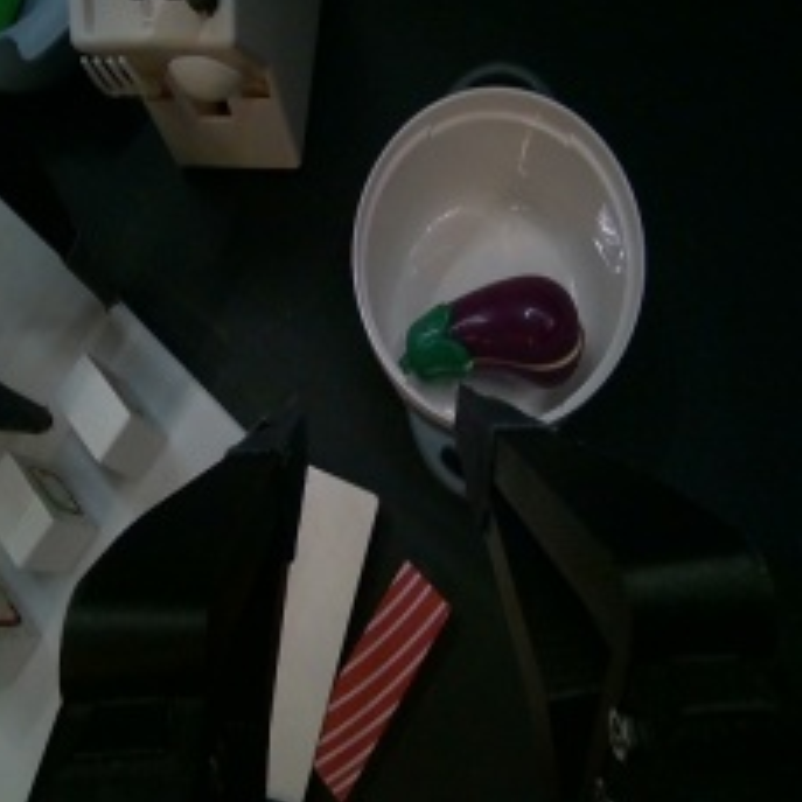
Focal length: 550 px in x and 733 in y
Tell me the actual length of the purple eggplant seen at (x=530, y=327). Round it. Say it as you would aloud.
Three inches.
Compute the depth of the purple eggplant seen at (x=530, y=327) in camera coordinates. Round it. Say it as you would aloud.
Nine inches.
